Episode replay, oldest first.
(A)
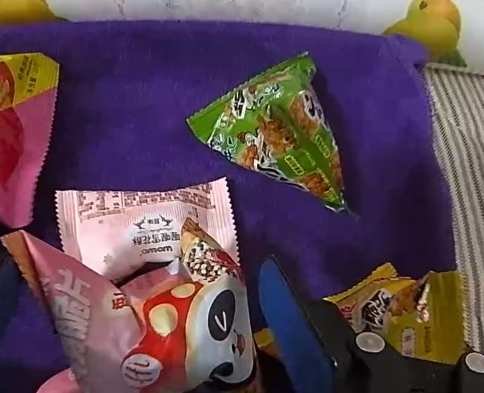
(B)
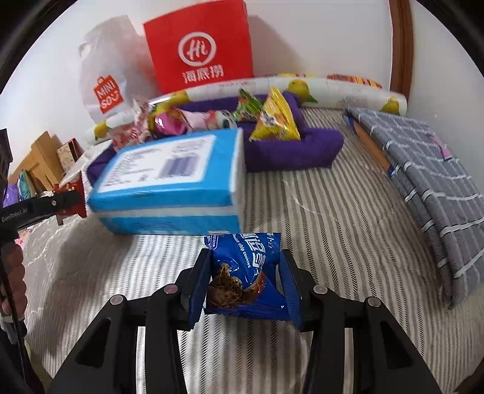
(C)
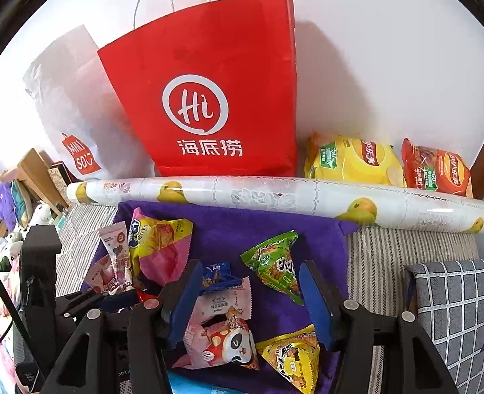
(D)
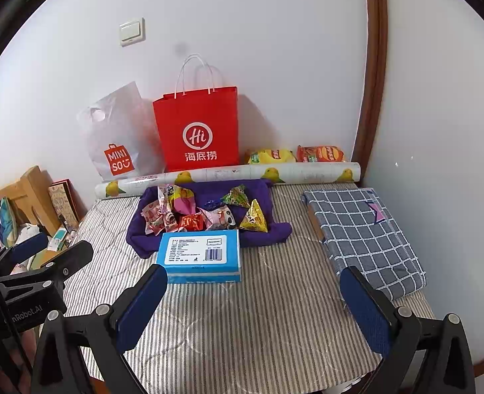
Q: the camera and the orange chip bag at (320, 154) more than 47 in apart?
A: no
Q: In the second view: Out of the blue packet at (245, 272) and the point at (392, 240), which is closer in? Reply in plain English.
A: The blue packet at (245, 272) is closest.
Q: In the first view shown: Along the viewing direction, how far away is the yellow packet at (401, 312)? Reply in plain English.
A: Close to 4.3 in.
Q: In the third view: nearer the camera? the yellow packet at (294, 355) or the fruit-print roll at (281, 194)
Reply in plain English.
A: The yellow packet is nearer the lens.
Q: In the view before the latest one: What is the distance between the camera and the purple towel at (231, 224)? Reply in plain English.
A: 10.6 in.
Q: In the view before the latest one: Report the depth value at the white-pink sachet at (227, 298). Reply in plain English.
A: 8.1 in, roughly.
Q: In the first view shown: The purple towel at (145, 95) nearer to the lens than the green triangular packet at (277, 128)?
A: no
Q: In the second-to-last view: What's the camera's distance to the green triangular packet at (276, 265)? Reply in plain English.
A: Somewhere near 7.3 in.
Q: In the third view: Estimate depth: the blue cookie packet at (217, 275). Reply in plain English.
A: Looks like 8.4 in.
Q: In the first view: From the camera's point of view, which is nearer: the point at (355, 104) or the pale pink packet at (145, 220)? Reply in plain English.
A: That's the pale pink packet at (145, 220).
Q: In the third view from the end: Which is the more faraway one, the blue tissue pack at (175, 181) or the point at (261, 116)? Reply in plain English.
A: The point at (261, 116) is more distant.
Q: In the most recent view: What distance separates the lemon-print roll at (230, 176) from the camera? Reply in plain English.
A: Its depth is about 22.6 in.
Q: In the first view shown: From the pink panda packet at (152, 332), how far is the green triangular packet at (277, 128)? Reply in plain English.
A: 3.5 in
